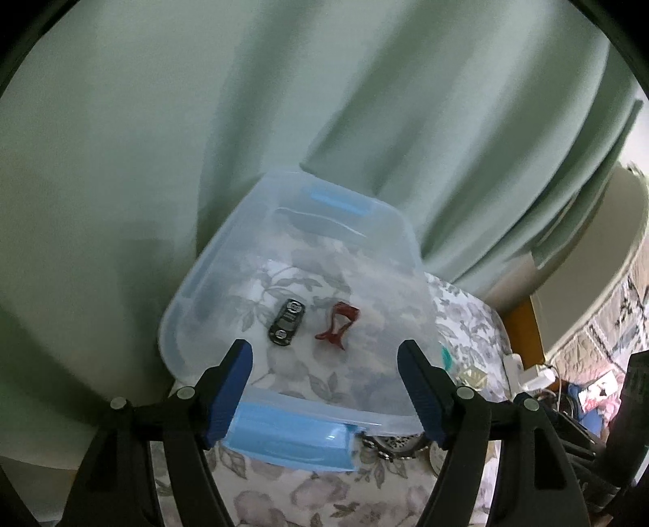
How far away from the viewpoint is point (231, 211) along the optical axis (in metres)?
0.408

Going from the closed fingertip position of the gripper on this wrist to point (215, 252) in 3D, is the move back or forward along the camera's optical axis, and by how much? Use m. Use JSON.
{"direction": "forward", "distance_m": 0.061}

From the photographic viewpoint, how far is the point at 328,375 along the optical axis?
31.9 cm

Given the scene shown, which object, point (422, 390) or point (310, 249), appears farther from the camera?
point (310, 249)

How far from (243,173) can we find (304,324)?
0.826ft

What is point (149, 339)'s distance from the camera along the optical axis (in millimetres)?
330

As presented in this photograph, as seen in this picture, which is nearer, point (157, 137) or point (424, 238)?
point (157, 137)

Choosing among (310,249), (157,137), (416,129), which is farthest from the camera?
(310,249)

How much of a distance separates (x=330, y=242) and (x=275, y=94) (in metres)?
0.310

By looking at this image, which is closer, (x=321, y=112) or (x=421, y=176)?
(x=321, y=112)

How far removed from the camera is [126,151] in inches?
6.20

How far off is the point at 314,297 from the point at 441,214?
298 mm

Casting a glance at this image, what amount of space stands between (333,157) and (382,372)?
36.1cm

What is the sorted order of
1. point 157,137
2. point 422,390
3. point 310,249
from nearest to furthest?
point 422,390
point 157,137
point 310,249

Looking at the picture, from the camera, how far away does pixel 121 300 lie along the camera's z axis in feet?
0.800

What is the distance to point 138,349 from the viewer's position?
1.002 feet

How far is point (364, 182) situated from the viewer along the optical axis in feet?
1.348

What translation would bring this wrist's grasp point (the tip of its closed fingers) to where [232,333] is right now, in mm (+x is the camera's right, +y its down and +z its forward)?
(-121, 39, 184)

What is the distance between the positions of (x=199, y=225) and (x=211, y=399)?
39.9 cm

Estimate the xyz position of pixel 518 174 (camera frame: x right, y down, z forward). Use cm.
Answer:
(32.7, -17.4, 29.4)

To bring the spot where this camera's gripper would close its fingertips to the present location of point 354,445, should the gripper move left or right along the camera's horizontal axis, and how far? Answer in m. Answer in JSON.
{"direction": "right", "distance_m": 0.039}

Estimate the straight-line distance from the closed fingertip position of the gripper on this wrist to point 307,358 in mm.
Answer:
211

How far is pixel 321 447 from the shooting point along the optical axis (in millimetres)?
145

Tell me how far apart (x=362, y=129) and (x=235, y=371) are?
383 mm

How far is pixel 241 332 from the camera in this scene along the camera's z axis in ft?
1.054

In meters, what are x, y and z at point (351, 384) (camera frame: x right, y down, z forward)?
(0.038, 0.146, 0.320)

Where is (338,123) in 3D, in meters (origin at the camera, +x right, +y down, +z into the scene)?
(0.024, -0.254, 0.350)
